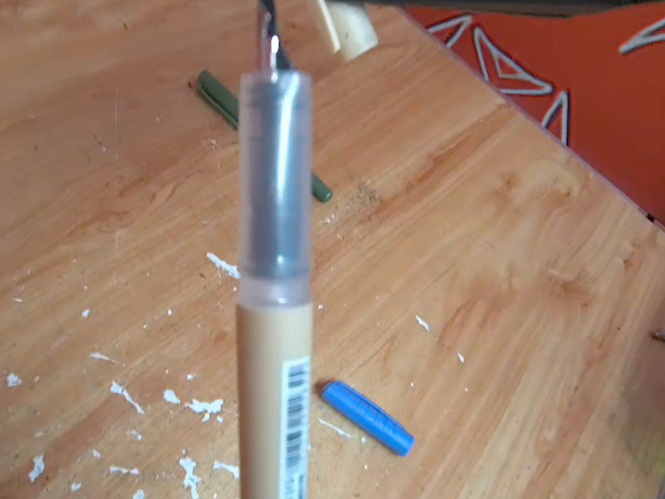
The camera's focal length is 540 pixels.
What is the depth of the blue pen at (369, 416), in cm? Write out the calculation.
Real size ≈ 5.8 cm
Edge pixels: (326, 385), (411, 447)
Apparent size = √((411 - 326)² + (447 - 385)²) = 105 px
Distance = focal length · real size / apparent size = 540 · 5.8 / 105 = 29.8 cm
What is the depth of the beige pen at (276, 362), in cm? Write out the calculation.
Real size ≈ 1.0 cm
Edge pixels: (238, 362), (310, 362)
Apparent size = 310 - 238 = 72 px
Distance = focal length · real size / apparent size = 540 · 1.0 / 72 = 7.5 cm
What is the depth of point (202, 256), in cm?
34.6
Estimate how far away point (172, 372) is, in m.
0.301
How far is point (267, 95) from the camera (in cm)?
6.9
